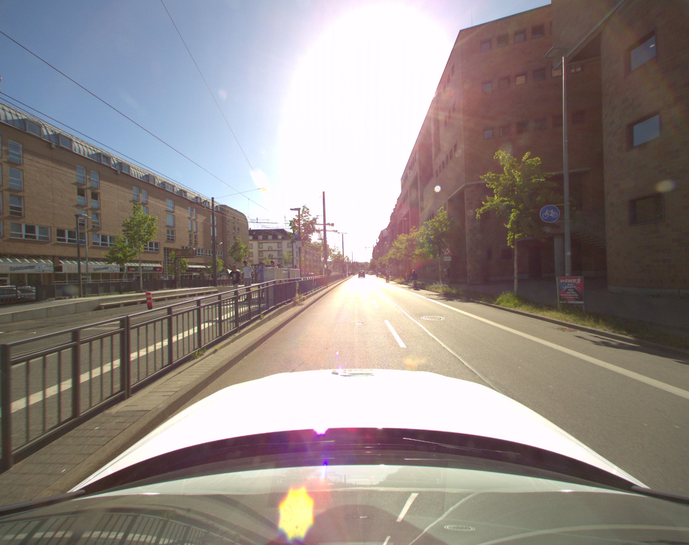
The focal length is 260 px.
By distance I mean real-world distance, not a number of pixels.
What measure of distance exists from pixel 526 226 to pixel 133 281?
169ft

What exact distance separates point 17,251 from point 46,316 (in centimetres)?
2788

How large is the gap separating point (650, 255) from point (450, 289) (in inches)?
386

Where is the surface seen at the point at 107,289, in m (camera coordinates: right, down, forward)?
(-15.14, 1.15, 16.15)

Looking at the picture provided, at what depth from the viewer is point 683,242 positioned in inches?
393

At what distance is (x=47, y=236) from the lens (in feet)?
96.2

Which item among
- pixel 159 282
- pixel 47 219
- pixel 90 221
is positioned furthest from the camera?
pixel 90 221

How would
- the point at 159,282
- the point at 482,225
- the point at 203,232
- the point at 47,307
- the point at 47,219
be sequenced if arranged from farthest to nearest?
the point at 203,232 > the point at 47,219 > the point at 482,225 > the point at 159,282 > the point at 47,307

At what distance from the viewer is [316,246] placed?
95.8 ft

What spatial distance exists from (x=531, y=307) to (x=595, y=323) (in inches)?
102

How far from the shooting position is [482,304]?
39.6 feet

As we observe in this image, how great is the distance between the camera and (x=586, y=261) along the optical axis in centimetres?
2018

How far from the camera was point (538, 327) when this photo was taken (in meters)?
7.19

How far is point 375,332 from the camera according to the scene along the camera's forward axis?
669 centimetres

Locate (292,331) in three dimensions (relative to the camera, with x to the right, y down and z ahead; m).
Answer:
(-1.50, 1.57, 6.82)

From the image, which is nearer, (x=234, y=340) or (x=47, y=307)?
(x=234, y=340)

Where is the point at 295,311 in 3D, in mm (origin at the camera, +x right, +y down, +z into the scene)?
(-1979, 1478, 9570)

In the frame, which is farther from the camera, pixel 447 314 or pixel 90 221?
pixel 90 221

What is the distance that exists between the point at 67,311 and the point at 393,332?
13865 millimetres

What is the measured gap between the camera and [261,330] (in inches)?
251

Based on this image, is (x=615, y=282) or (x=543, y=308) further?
(x=615, y=282)

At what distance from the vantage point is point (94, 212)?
3437 cm

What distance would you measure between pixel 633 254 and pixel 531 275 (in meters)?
12.6
